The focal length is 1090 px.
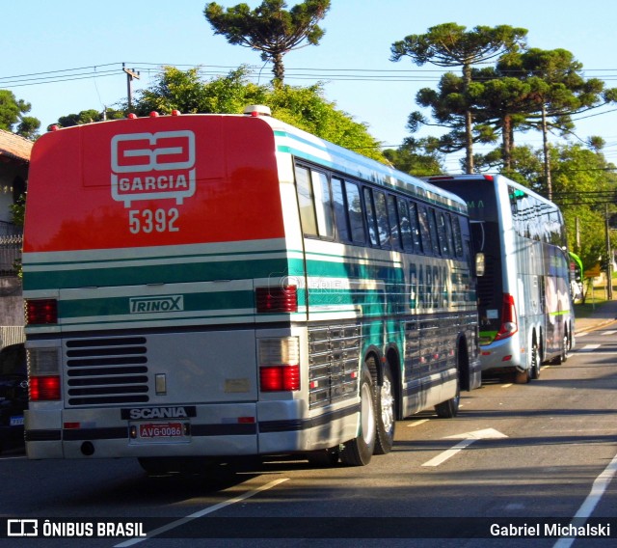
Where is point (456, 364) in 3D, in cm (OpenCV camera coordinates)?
(231, 141, 1705)

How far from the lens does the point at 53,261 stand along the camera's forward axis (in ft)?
33.1

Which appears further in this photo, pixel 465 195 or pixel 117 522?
pixel 465 195

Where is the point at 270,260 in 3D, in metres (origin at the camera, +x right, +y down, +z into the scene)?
(-0.34, -0.12, 9.64)

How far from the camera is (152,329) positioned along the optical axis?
32.5ft

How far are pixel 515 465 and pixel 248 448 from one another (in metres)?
3.43

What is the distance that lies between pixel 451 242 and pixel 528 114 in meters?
39.3

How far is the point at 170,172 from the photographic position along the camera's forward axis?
998 cm

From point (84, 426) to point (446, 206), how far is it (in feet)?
28.2

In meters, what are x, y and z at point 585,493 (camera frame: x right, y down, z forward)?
(2.46, 1.95, 9.70)

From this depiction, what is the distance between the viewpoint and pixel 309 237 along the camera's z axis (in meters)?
10.2

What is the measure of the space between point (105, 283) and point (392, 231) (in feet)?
15.0

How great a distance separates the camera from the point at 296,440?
9.59m

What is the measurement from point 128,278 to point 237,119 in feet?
5.76

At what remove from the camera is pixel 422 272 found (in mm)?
15000

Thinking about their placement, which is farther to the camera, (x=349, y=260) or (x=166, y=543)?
(x=349, y=260)

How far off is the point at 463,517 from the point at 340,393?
7.71 feet

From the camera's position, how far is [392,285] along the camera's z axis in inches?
521

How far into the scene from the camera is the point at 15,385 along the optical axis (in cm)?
1588

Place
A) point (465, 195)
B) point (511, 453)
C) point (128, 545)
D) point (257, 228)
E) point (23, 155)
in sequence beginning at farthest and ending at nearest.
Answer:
point (23, 155), point (465, 195), point (511, 453), point (257, 228), point (128, 545)

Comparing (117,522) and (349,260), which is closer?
(117,522)

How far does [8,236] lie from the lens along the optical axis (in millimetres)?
30109

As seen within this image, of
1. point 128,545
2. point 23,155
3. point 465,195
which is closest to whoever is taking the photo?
point 128,545
